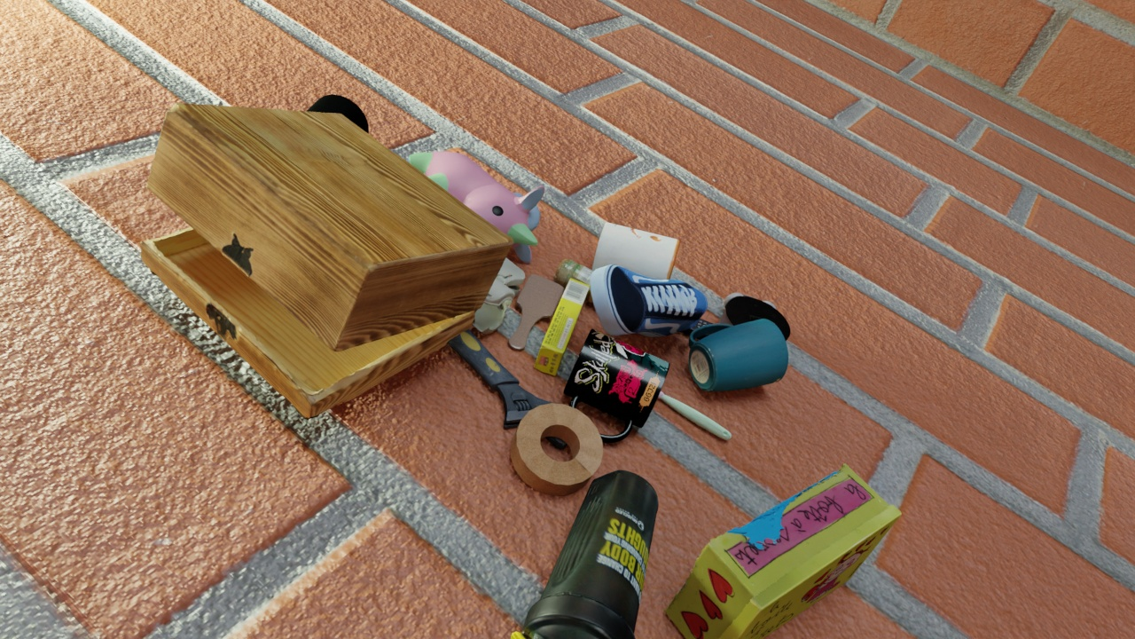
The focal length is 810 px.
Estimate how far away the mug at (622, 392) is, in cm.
92.6
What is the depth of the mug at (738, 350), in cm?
103.6
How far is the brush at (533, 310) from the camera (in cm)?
103.0
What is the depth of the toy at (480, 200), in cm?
110.8
